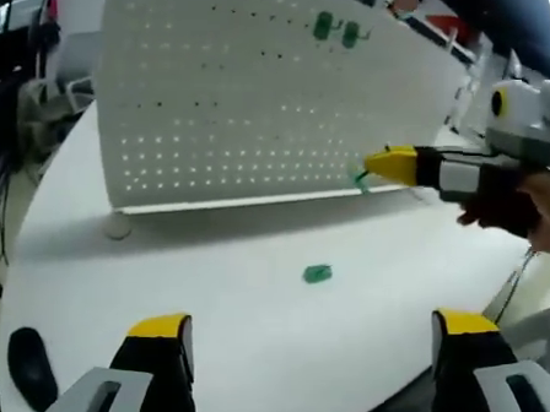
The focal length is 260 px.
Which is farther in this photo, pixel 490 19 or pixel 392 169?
pixel 490 19

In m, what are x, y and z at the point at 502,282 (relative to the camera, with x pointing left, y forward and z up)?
(-0.498, 0.399, -0.184)

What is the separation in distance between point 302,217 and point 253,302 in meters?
0.201

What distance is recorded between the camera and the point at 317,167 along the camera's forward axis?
478 mm

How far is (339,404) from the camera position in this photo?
0.720 ft

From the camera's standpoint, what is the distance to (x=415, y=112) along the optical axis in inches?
18.88

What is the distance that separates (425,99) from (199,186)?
0.493 m

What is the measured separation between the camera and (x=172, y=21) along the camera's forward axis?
0.236 metres

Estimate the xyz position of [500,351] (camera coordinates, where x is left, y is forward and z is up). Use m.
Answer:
(-0.075, 0.054, -0.053)

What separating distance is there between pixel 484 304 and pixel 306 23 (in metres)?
0.567

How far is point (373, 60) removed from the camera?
365 mm

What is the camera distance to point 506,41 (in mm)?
2551

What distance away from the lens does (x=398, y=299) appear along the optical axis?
34.9 cm

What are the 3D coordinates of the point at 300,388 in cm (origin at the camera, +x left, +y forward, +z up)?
(-2.0, 23.4, -19.9)

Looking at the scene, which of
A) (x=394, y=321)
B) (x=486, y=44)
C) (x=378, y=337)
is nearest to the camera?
(x=378, y=337)

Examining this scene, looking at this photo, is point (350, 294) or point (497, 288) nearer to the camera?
point (350, 294)

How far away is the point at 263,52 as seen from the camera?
1.000 ft

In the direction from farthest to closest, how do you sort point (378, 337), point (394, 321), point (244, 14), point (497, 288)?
point (497, 288), point (394, 321), point (378, 337), point (244, 14)

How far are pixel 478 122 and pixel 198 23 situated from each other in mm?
5295

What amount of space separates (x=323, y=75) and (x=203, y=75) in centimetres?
18.0

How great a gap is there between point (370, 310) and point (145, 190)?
377 mm

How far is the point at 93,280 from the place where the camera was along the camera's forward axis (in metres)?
0.278

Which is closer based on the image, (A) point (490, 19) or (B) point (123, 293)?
(B) point (123, 293)
